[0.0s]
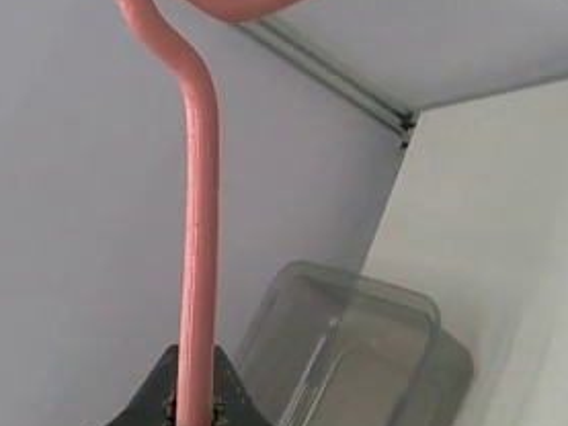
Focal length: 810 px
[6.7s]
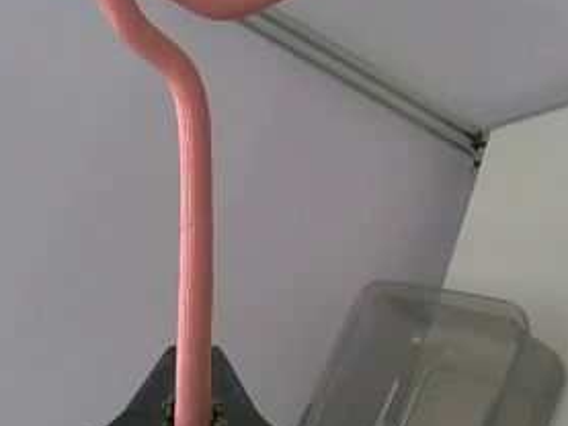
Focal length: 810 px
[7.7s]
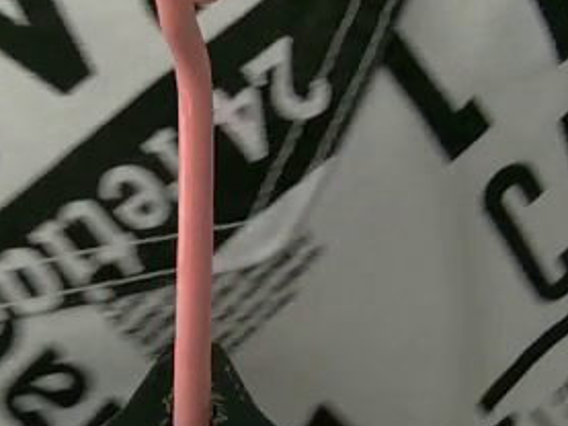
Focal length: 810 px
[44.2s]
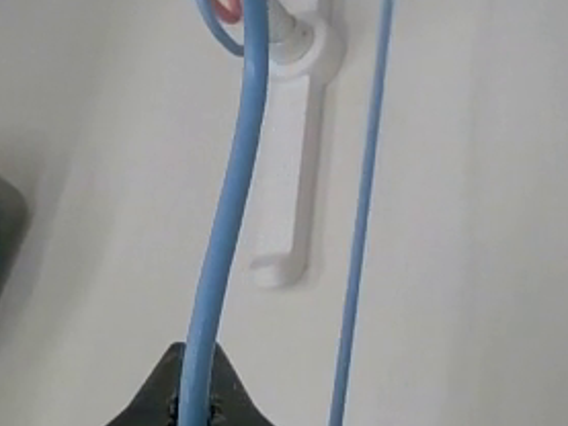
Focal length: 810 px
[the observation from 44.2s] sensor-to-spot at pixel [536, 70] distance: 51.0 cm
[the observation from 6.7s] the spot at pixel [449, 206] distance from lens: 110.7 cm
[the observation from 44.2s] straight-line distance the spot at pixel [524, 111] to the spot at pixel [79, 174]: 39.7 cm
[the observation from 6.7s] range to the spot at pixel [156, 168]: 93.1 cm
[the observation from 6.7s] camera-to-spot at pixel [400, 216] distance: 107.1 cm
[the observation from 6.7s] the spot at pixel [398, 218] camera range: 106.9 cm
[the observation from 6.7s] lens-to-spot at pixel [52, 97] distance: 88.7 cm
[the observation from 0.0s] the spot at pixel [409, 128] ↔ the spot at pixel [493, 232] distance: 29.6 cm
